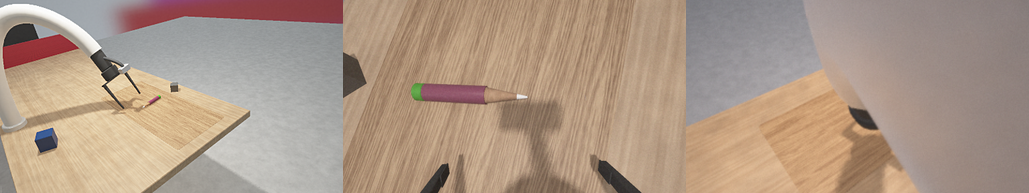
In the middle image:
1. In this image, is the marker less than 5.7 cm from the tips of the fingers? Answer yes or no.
No
